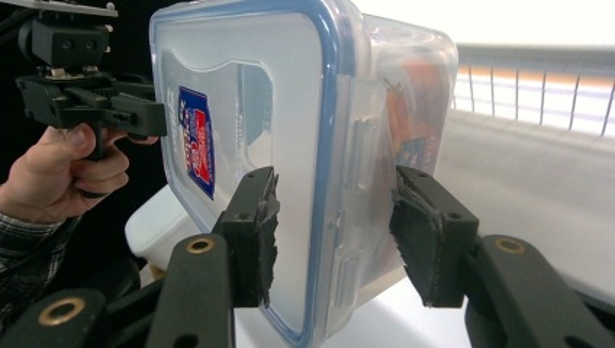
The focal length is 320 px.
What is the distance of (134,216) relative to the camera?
48.2cm

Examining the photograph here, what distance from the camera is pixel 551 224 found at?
0.874 ft

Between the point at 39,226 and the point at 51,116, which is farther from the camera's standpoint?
the point at 39,226

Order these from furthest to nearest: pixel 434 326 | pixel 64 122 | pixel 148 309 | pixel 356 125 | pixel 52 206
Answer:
pixel 52 206
pixel 434 326
pixel 64 122
pixel 356 125
pixel 148 309

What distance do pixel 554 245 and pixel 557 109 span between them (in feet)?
0.578

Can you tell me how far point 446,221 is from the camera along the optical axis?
2.80 inches

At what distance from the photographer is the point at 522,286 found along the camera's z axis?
5.7 centimetres

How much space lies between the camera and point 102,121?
8.72 inches

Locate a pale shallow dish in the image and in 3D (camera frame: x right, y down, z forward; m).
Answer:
(150, 228), at (-0.223, 0.078, 0.446)

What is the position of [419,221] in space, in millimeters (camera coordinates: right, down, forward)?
(30, 12, 82)

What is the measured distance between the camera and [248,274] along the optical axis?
7.3 cm

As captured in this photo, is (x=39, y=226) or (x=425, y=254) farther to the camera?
(x=39, y=226)

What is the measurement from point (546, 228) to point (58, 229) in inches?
18.58

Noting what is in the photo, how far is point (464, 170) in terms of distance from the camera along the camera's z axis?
1.123 ft

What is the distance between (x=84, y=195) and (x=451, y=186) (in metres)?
0.378

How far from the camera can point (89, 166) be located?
0.288 metres

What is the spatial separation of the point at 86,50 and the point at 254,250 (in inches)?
11.04

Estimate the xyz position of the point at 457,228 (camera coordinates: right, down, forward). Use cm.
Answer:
(3.4, 1.2, 7.1)

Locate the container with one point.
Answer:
(303, 131)
